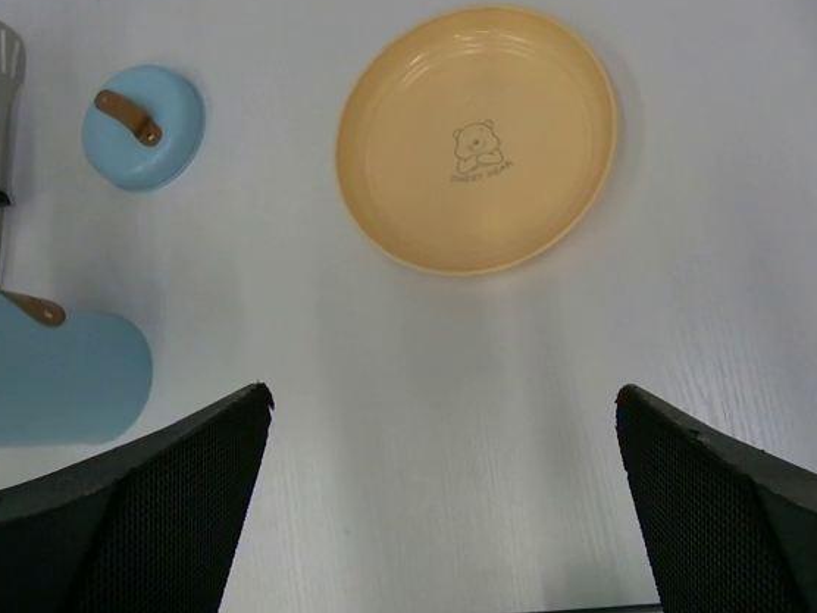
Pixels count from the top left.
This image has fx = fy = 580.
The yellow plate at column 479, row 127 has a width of 7.8 inches.
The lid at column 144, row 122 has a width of 3.9 inches.
